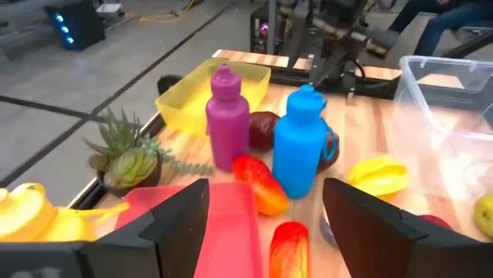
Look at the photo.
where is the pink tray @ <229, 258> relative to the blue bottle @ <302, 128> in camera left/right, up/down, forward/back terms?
Left by 10.0 cm, down by 18.4 cm, forward by 1.1 cm.
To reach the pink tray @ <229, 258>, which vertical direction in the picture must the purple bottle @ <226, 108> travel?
Down.
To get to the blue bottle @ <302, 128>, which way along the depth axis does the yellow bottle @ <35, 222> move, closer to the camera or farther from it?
Farther.
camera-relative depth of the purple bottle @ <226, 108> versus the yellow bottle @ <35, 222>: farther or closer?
Farther.
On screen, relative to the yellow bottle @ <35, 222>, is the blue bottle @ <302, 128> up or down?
Up.
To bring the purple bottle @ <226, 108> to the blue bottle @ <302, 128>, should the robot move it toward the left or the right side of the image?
Right.
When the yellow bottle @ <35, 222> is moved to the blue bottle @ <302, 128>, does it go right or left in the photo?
Right.
